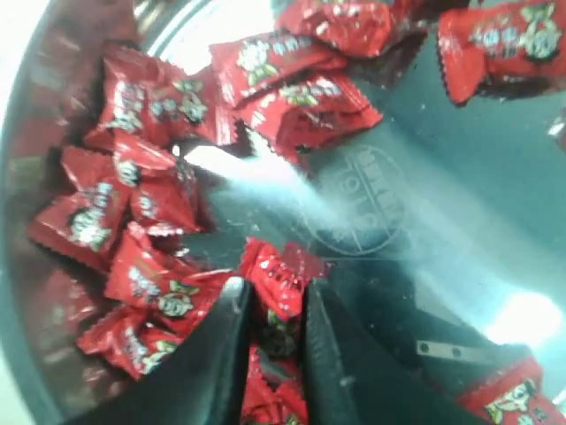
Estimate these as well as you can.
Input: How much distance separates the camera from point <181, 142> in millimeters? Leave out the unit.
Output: 154
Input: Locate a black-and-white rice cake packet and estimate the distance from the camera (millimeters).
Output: can't see any black-and-white rice cake packet
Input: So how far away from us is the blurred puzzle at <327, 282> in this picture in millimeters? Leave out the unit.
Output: not found
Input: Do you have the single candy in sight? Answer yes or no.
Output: yes
